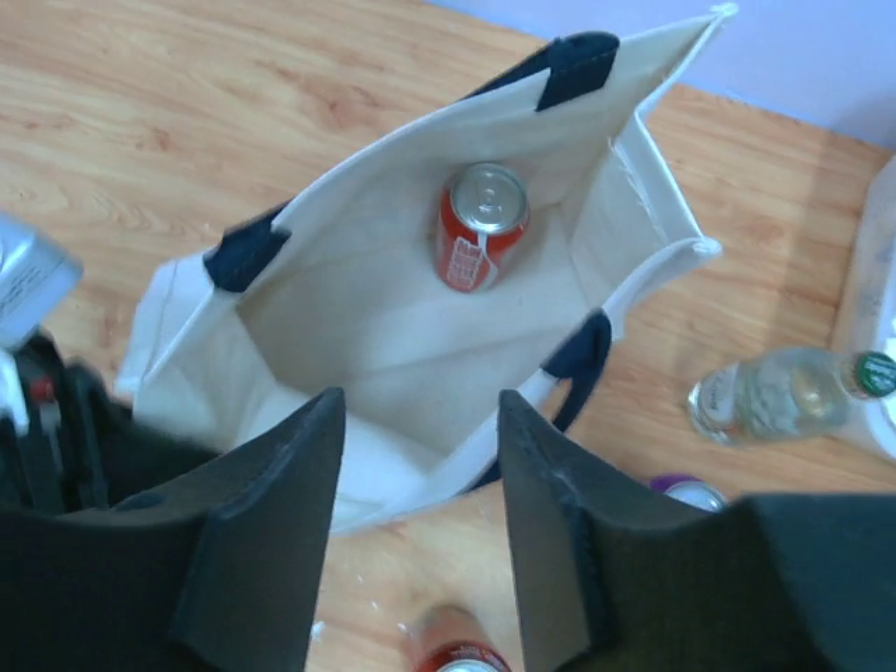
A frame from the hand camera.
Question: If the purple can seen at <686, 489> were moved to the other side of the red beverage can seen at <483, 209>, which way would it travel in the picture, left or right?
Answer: left

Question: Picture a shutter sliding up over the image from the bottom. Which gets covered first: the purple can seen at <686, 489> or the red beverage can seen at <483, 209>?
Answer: the purple can

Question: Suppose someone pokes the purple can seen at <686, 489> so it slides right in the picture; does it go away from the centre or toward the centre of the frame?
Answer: away from the centre

